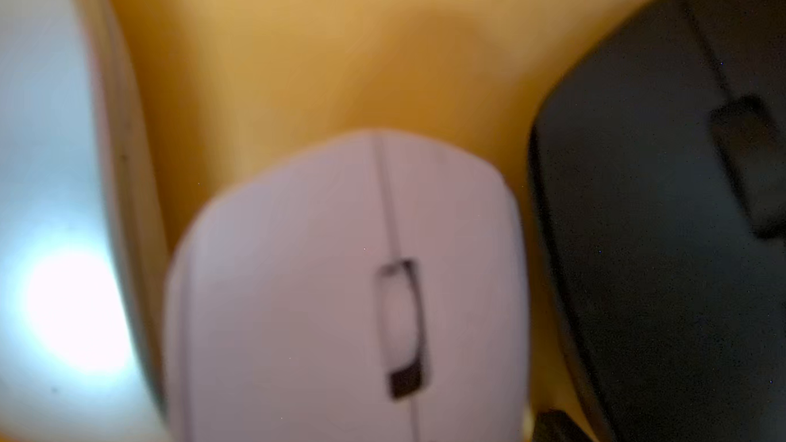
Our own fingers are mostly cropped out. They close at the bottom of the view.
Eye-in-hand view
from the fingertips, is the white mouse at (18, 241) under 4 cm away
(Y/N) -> N
